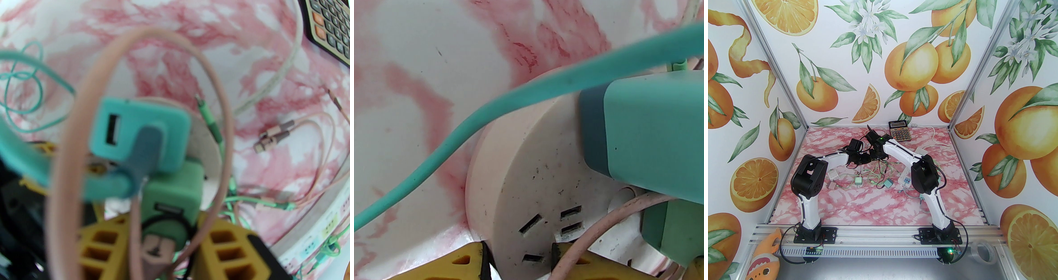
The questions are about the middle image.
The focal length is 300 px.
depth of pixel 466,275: 7.3 cm
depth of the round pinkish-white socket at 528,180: 8.5 cm
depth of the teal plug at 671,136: 6.0 cm
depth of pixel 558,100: 8.5 cm
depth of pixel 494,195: 8.4 cm
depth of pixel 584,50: 12.7 cm
